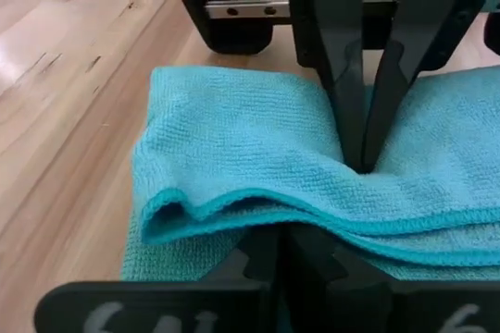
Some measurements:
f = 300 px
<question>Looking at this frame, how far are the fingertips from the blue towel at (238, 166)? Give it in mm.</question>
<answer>25 mm.</answer>
